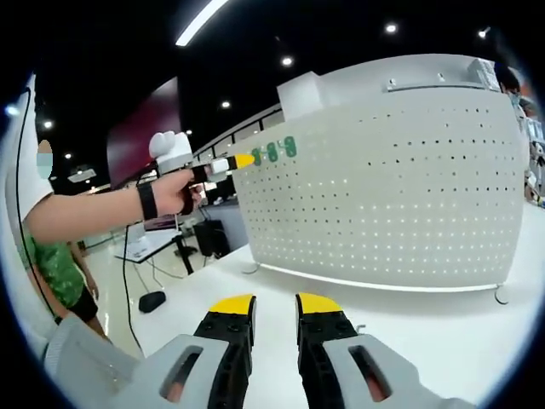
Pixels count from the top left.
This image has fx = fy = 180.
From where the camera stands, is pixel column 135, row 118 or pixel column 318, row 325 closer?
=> pixel column 318, row 325
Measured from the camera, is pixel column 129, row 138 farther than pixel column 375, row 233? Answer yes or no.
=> yes
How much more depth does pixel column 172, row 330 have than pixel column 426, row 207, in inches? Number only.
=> 2.5
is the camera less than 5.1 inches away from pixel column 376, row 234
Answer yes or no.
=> no
